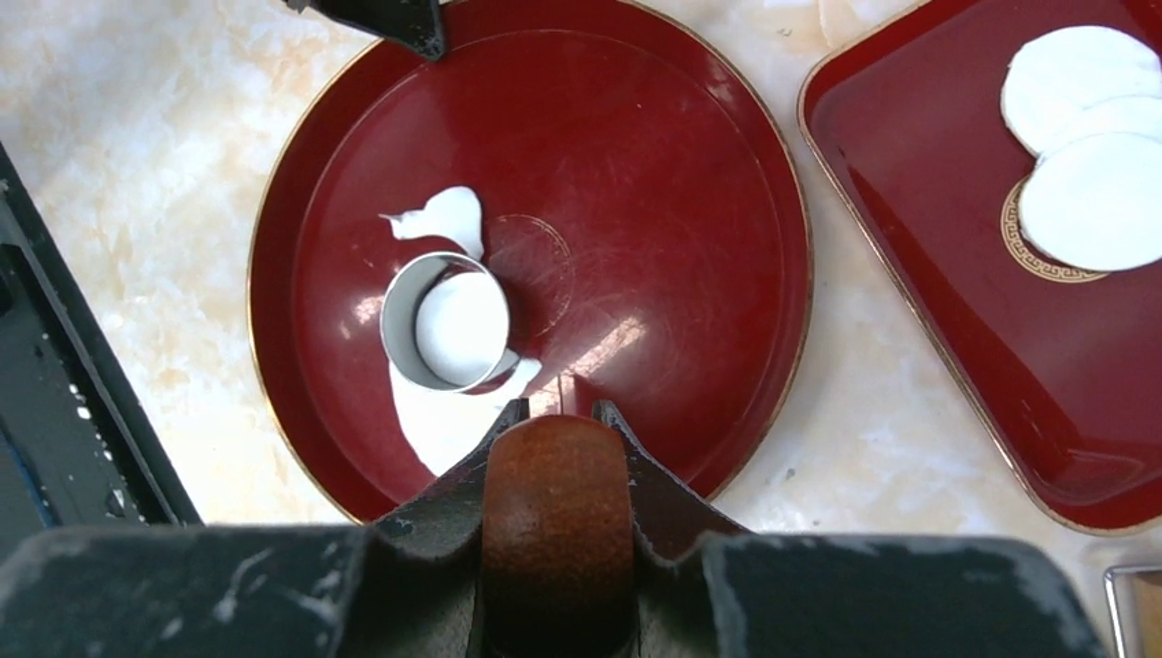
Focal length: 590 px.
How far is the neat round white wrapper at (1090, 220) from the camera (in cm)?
25.9
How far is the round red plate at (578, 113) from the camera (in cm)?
31.2
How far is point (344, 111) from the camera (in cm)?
33.9
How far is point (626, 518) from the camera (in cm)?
7.8
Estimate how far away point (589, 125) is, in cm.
31.8
